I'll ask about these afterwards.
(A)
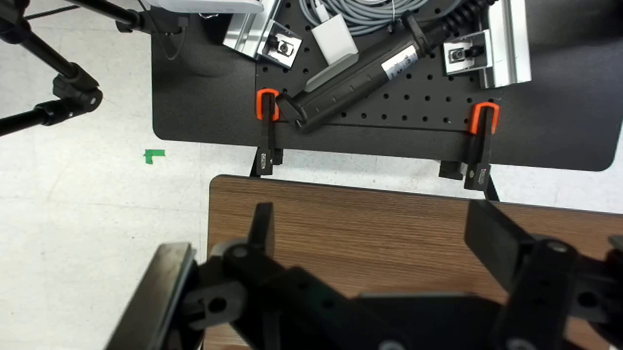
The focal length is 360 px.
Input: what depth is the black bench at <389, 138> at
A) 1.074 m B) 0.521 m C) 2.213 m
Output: B
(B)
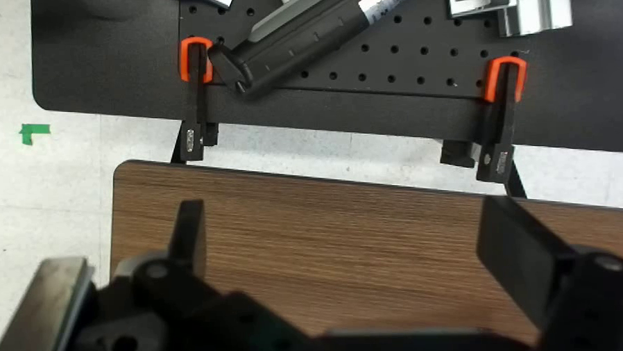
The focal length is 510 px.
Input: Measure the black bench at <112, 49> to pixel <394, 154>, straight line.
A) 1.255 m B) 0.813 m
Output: B
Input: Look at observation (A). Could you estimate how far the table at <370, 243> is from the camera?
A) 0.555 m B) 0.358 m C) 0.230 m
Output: A
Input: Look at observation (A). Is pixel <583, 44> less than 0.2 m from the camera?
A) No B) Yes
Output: A
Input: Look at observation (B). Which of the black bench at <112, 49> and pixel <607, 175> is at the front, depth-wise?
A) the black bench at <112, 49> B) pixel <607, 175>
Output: A
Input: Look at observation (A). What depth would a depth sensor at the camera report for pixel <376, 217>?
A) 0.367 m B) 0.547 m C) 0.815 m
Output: B
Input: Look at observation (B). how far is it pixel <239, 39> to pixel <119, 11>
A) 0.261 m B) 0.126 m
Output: B
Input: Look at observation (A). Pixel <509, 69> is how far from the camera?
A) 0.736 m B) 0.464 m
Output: B
